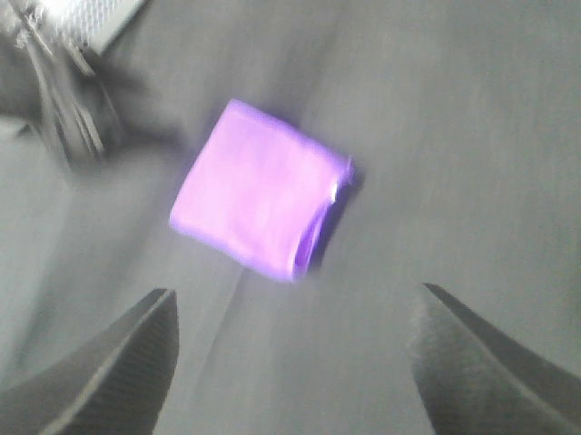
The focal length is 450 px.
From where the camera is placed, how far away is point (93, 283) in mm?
523

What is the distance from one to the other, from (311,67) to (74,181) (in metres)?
0.318

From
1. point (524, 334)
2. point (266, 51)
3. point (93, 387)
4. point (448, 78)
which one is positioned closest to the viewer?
point (93, 387)

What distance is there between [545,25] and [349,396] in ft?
1.238

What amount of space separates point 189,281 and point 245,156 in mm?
146

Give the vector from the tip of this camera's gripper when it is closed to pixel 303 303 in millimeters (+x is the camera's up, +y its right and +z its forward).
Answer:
(-67, 12, 319)

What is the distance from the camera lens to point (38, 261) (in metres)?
0.554

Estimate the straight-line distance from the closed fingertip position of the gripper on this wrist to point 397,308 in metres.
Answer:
0.311

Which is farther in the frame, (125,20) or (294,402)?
(125,20)

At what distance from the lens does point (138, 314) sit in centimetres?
9.9

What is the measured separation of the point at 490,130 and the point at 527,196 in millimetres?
67

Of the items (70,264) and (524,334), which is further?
(70,264)

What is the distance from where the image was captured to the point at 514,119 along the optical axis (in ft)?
1.338

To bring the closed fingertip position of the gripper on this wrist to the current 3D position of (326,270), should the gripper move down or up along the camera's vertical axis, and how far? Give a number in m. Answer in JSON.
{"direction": "down", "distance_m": 0.035}

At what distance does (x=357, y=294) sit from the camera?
0.424m

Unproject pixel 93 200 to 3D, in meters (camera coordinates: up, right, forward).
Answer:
(0.001, -0.235, 0.544)

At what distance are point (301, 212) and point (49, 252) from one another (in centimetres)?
32.1

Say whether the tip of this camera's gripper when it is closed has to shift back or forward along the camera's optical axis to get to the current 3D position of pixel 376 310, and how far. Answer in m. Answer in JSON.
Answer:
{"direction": "forward", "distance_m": 0.295}

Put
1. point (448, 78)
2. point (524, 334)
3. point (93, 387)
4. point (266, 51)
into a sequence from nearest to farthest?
point (93, 387) → point (524, 334) → point (448, 78) → point (266, 51)

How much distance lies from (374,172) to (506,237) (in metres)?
0.128

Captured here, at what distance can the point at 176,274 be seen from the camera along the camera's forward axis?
0.490m

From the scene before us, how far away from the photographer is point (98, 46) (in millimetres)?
583

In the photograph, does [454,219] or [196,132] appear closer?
[454,219]

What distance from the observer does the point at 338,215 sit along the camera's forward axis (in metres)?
0.443

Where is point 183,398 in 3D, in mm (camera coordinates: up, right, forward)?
(-198, -108, 461)

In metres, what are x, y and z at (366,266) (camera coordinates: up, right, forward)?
(-0.061, 0.071, 0.426)

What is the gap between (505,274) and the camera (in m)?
0.385
